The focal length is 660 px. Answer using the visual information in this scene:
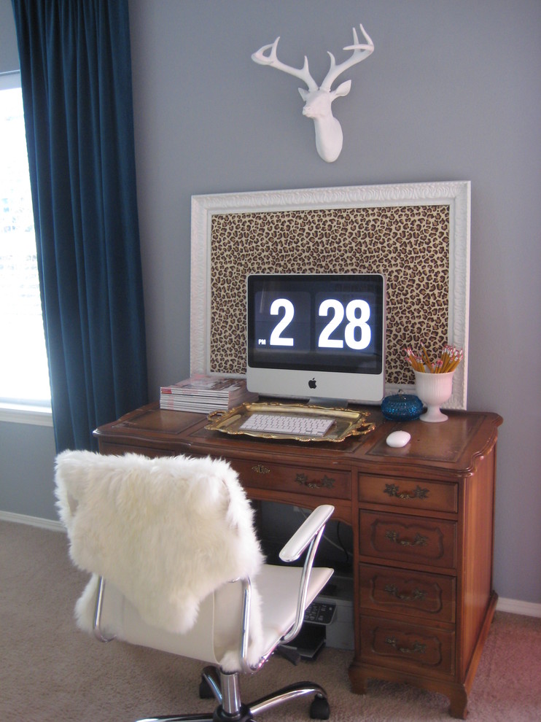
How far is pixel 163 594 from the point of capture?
4.69 feet

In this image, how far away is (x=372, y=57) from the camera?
7.57 feet

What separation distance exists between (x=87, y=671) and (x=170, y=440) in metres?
0.82

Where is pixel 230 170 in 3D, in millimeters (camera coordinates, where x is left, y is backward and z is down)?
(158, -2613, -756)

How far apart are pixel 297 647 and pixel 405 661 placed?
0.41m

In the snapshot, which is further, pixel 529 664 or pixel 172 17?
pixel 172 17

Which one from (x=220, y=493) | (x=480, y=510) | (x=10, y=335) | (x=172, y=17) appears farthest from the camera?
(x=10, y=335)

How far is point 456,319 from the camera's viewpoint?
2.28m

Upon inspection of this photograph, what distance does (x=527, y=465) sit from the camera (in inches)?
91.0

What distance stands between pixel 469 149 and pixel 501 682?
172 cm

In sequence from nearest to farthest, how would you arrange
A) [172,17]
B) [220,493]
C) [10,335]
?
[220,493], [172,17], [10,335]

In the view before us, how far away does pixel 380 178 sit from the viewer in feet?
7.77

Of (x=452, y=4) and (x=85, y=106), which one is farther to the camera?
(x=85, y=106)

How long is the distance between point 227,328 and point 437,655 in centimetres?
140

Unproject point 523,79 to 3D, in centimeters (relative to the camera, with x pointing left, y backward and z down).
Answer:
(-81, -212, -91)

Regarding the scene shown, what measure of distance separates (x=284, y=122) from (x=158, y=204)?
65 cm

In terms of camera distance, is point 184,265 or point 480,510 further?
point 184,265

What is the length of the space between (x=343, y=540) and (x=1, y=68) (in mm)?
2568

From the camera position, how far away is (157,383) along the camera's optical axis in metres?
2.91

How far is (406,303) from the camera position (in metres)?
2.34

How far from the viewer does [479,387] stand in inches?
91.9

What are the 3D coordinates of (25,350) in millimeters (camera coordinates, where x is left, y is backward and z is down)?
(1231, -3307, -53)

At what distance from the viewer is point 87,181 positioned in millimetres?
2789
